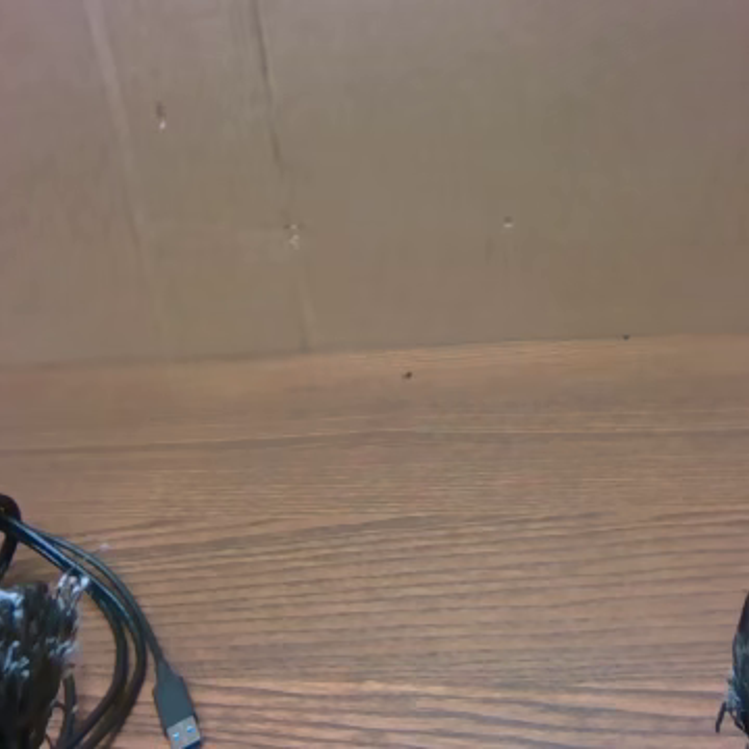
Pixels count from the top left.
where's the small connector @ (173, 700) from the tool tip, lateral vertical and depth
[A] left 107 millimeters; down 188 millimeters; forward 140 millimeters [B] right 107 millimeters; up 188 millimeters; forward 140 millimeters [C] right 107 millimeters; down 188 millimeters; forward 140 millimeters [D] left 107 millimeters; up 188 millimeters; forward 140 millimeters
=> A
